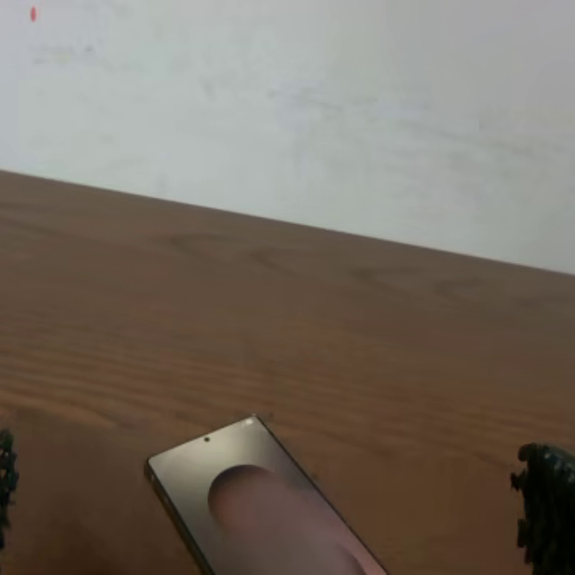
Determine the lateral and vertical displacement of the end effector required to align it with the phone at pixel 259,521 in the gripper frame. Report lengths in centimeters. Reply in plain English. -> Aligning the claw with the phone at pixel 259,521 in the end effector's frame takes 0.9 cm to the left and 15.1 cm down.
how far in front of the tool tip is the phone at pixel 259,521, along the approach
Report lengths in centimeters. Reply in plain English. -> Ignoring sideways offset, the phone at pixel 259,521 is ahead of the fingertips along the approach axis by 11.5 cm.
